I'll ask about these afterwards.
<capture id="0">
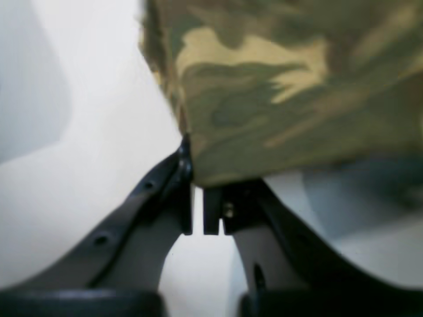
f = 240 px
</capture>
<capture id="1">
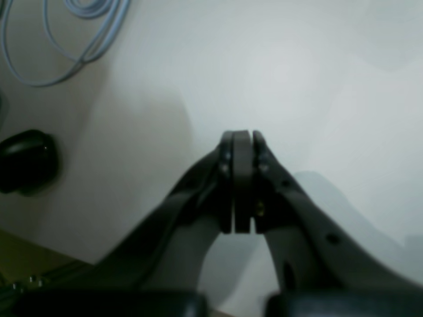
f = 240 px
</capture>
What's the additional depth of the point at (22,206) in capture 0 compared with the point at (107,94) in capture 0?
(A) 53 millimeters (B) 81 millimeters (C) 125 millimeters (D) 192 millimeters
A
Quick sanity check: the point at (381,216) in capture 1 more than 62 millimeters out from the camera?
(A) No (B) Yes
B
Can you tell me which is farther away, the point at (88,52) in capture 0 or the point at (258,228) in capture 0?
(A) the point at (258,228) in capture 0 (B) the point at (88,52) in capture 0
B
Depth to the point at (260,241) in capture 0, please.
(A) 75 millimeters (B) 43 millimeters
A
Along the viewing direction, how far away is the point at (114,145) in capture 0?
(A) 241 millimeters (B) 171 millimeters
A
